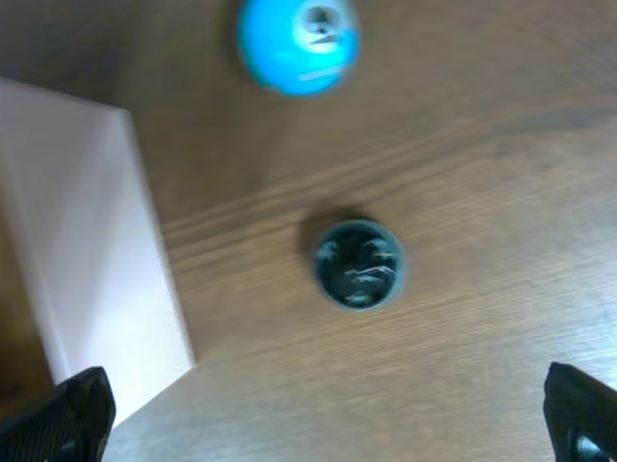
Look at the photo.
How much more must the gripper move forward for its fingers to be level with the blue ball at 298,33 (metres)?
Approximately 0.153 metres.
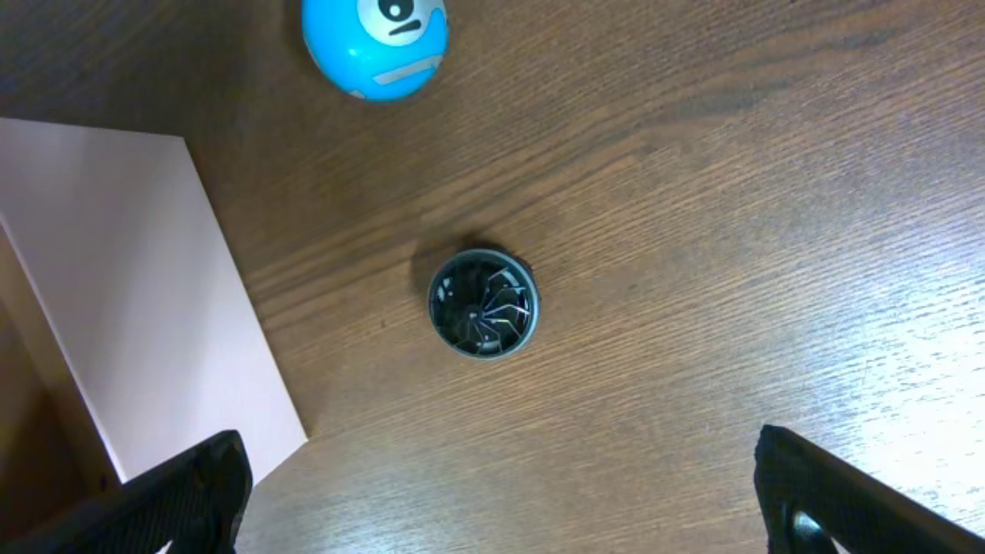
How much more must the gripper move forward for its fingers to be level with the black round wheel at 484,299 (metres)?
Approximately 0.132 metres.
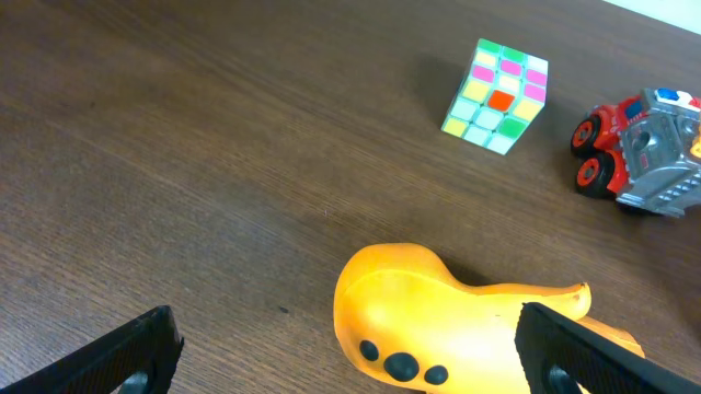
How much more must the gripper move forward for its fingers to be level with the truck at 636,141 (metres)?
Approximately 0.160 metres.
